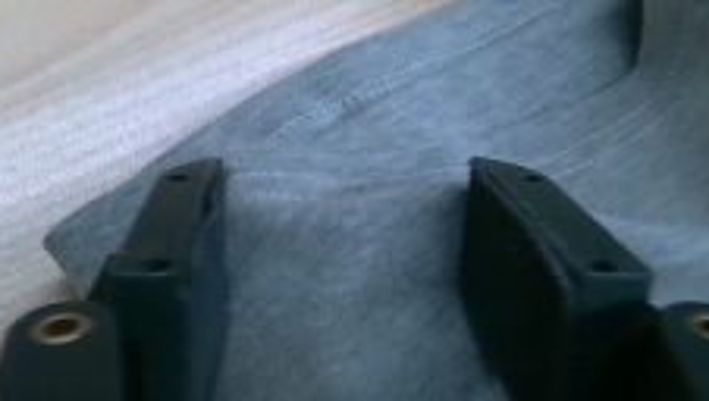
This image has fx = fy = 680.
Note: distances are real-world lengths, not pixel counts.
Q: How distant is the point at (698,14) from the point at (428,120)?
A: 78 mm
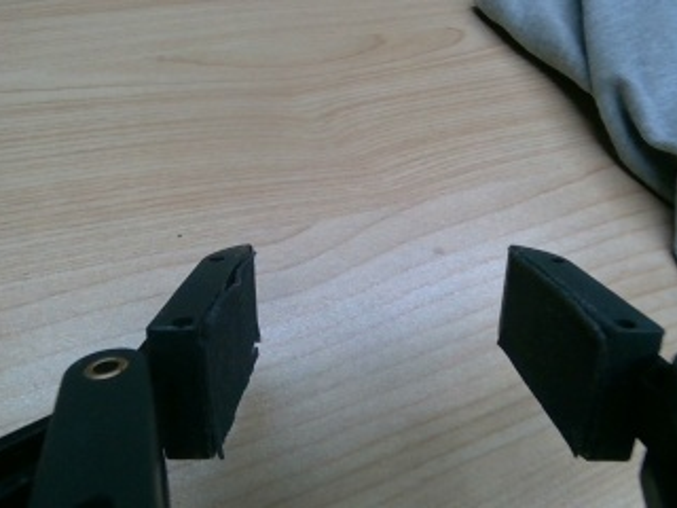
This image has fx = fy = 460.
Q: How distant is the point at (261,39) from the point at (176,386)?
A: 173 mm
